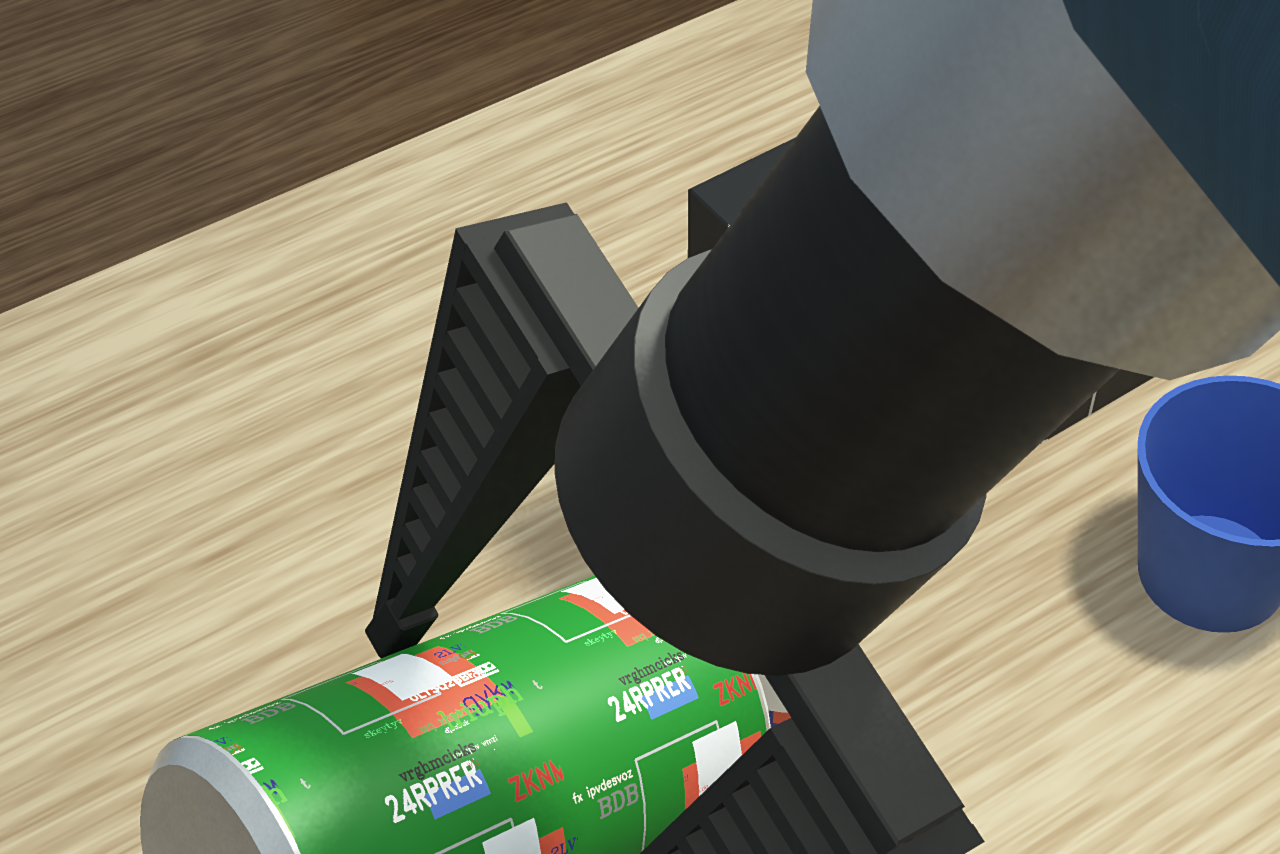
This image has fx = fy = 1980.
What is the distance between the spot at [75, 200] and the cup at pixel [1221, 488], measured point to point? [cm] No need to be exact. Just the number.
180
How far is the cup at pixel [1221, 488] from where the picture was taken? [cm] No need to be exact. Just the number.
84
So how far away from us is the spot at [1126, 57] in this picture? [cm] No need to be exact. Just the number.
20
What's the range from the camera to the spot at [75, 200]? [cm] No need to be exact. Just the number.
236
